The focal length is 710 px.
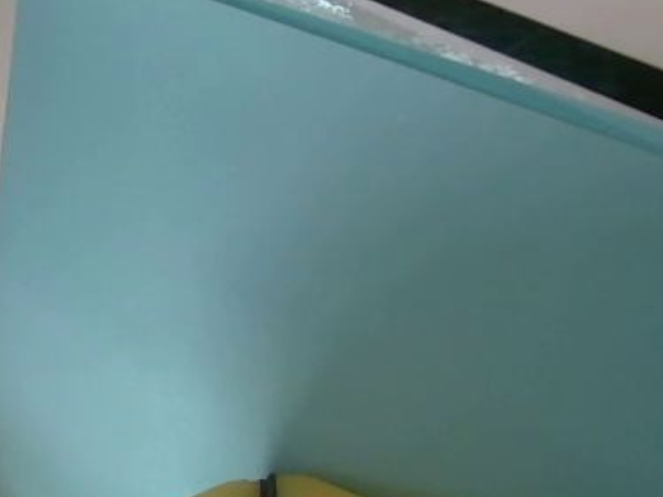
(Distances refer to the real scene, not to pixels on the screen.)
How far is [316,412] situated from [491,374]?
0.023 metres

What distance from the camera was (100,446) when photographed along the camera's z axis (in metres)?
0.110

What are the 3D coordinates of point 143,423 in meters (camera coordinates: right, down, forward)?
(-0.029, 0.027, 0.104)

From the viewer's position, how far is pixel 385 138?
8.0 centimetres

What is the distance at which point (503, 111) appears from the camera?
0.242 ft

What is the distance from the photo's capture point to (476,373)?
0.080 m

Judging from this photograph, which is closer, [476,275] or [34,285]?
[476,275]

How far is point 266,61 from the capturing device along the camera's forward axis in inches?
3.34

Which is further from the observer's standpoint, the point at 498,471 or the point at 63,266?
the point at 63,266

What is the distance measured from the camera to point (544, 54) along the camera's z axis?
0.234 feet

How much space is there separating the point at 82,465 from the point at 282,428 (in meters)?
0.042

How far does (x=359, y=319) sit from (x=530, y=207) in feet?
0.078

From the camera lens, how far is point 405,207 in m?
0.080

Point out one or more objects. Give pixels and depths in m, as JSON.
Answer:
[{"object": "paper", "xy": [362, 253], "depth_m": 0.083}]

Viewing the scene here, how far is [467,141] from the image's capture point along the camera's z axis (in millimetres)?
76

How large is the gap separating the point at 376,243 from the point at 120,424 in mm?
53

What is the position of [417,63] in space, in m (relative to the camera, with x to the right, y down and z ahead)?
(0.009, -0.020, 0.077)
